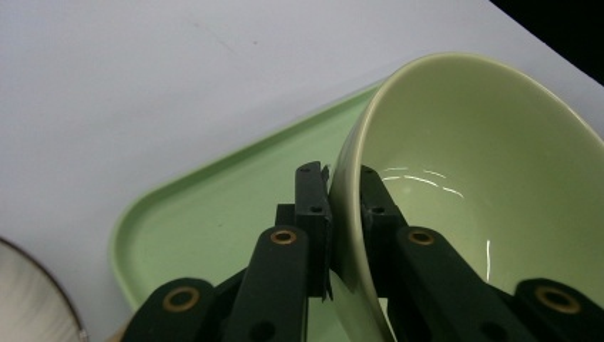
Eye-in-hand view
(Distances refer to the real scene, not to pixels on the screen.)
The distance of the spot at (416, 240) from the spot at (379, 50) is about 29.3cm.
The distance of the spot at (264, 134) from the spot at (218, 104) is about 4.7cm.
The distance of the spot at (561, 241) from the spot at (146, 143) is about 23.2cm.
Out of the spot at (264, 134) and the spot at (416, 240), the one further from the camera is the spot at (264, 134).
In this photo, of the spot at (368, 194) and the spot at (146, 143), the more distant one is the spot at (146, 143).
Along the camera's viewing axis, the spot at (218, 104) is 22.8cm out.
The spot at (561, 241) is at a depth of 14.2cm.
